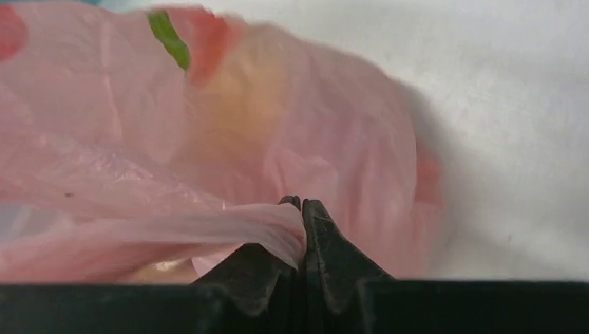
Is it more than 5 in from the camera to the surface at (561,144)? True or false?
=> true
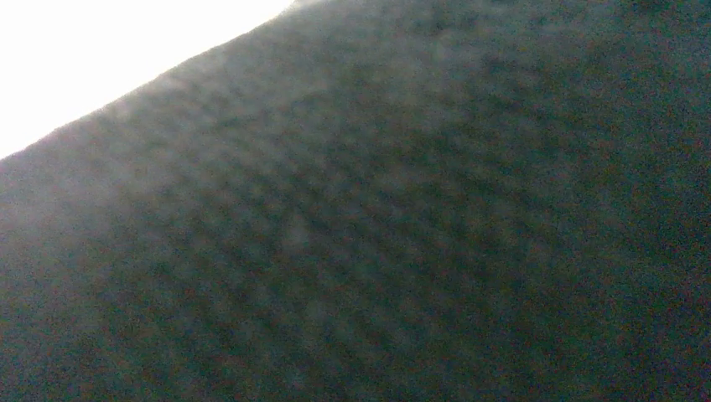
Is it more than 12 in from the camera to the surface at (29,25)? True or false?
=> false
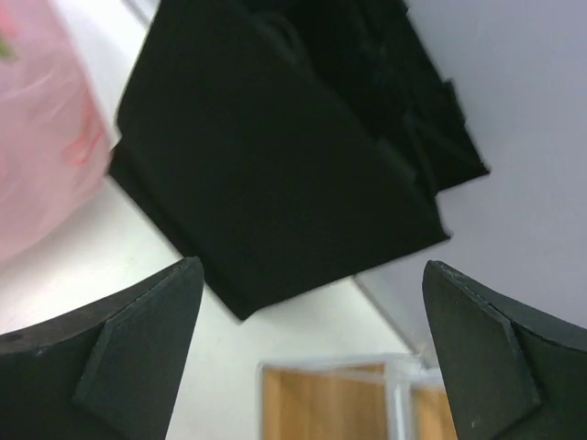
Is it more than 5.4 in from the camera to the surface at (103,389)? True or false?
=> false
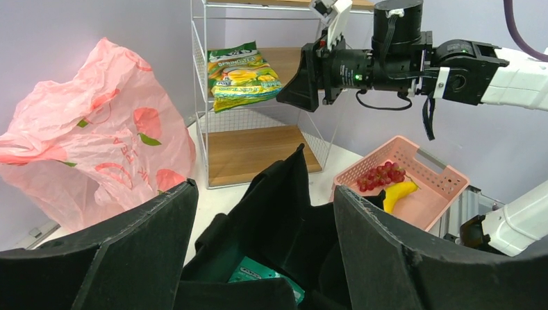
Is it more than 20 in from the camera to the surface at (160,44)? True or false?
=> true
